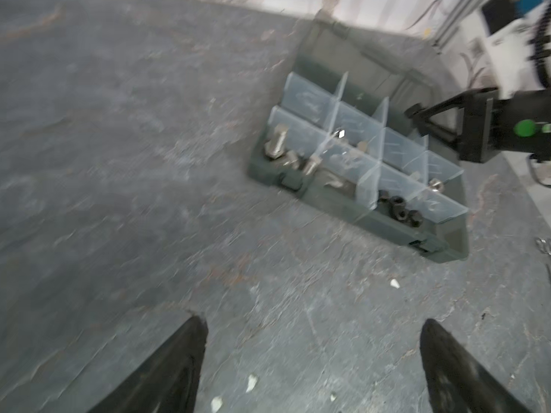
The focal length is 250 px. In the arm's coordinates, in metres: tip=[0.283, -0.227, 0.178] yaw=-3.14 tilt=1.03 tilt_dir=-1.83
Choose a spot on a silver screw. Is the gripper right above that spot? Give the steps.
Silver screw: at (276, 145)
Going straight down, the gripper lands at: (240, 330)
Gap right in the picture ≈ 0.014 m
Gap up in the picture ≈ 0.184 m
Picture right, in the arm's axes = (cos(yaw), sin(yaw)) = (cos(-3.14), sin(-3.14)) = (-1.000, -0.002)
Picture up, in the arm's axes = (-sin(yaw), cos(yaw)) = (0.002, -1.000)
Move = gap right × picture right + gap up × picture up = 0.014 × (-1.000, -0.002) + 0.184 × (0.002, -1.000) = (-0.014, -0.184) m
Target = tip + move = (0.283, -0.227) + (-0.014, -0.184) = (0.269, -0.411) m
Length of the move = √((-0.014)² + (-0.184)²) = 0.185 m
Lined up (within 0.02 m)? 0.185 ≥ 0.02, so no
